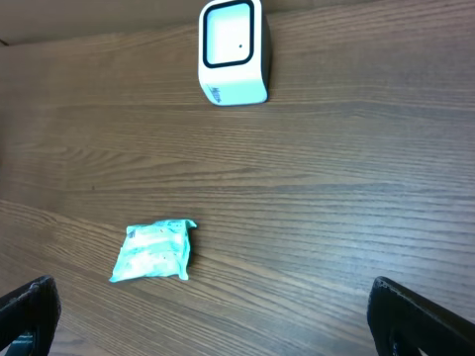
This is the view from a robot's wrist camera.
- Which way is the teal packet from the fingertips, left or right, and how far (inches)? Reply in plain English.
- 2.9 inches left, roughly.
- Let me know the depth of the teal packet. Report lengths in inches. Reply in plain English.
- I'd say 16.5 inches.
